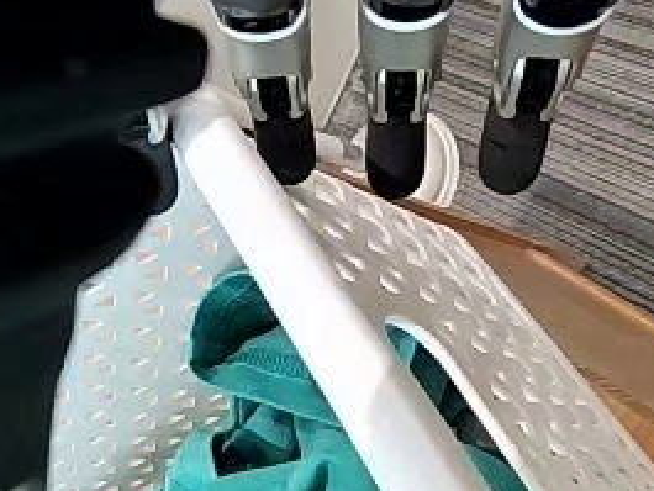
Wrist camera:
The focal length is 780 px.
Measure how much further back the spot at pixel (173, 396) is relative to the spot at pixel (275, 445). In m, please. 0.043 m
What distance separates the spot at pixel (583, 8) from the camera (m)? 0.118 m
The spot at pixel (230, 321) vs the spot at pixel (470, 280): is the first one farther from the camera? (Y/N) Y
At what distance from the camera does the spot at pixel (159, 356) appear (m)? 0.295 m
How far do you reckon the spot at pixel (159, 356) is from the spot at pixel (173, 396) (m)? 0.021 m
How far back from the lens is the spot at pixel (3, 455) (m)? 0.068 m
